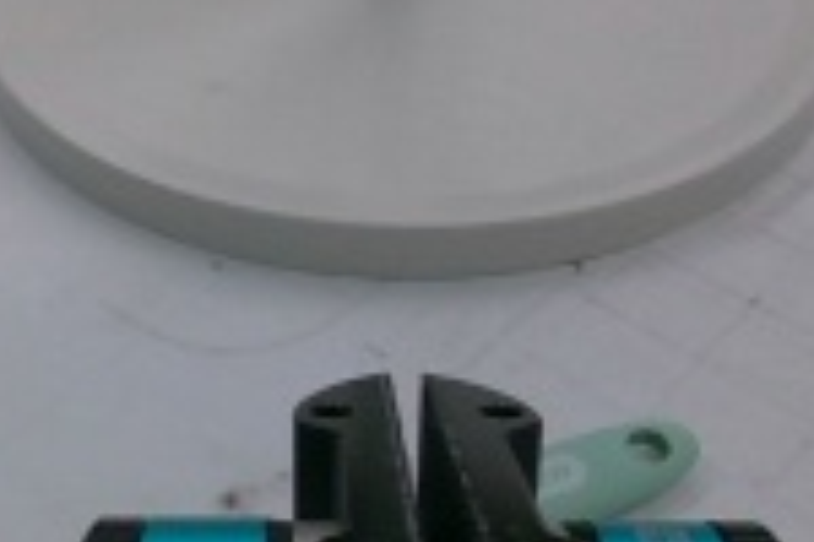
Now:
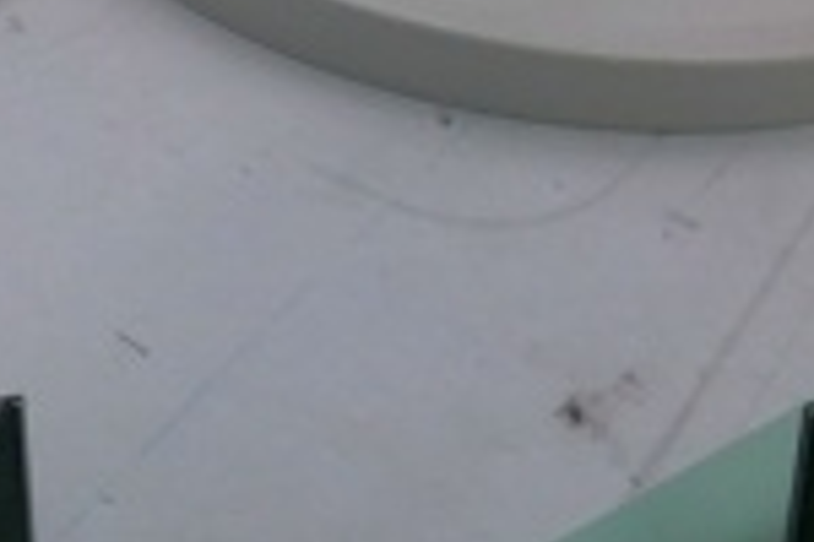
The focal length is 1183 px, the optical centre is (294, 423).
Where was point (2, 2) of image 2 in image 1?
out of view
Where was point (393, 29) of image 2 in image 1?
[175, 197]
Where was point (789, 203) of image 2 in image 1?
[470, 340]
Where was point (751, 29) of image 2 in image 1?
[459, 199]
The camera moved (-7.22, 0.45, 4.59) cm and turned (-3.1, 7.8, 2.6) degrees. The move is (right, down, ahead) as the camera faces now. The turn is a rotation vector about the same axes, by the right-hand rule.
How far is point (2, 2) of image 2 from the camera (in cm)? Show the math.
In image 1: out of view, so can't triangulate
Depth ≈ 19.5 cm
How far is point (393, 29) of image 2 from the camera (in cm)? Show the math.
In image 1: (175, 197)
Lens distortion: small
Corrected for the turn = (175, 197) rotated by (3.1, -7.8, -2.6) degrees = (-6, 133)
Shift in x = -6 − 393 = -399 px
Pixels from centre = -6 − 294 = -300 px
Depth = (focal length × move right − pixels from centre × move ahead) / shift = (1183 × (-7.22) − (-300) × 4.59) / (-399) = (-8541.26 − (-1377)) / (-399) = -7164.26 / (-399) = 18.0 cm
